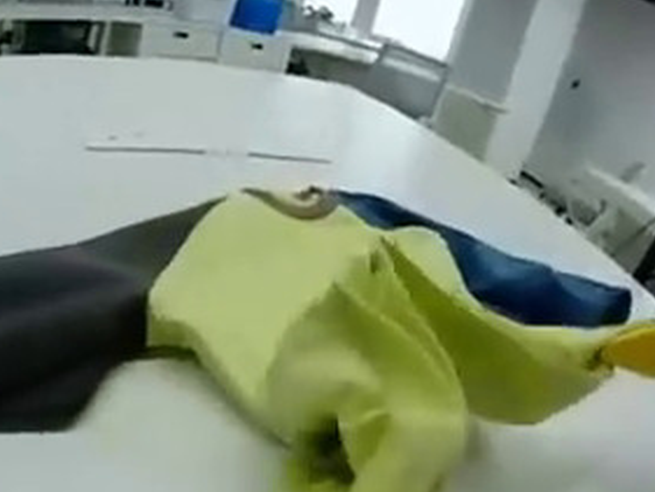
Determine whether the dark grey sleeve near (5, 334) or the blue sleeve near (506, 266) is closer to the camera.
That's the dark grey sleeve.
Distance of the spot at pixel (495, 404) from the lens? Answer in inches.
Somewhere near 9.1 in.
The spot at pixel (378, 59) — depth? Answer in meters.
About 2.764 m from the camera.
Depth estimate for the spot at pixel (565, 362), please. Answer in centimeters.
22.2 cm or so.
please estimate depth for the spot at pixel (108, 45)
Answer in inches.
Roughly 101.4 in from the viewpoint.
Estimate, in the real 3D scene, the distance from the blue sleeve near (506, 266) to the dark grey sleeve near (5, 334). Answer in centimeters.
Approximately 39.9 cm.
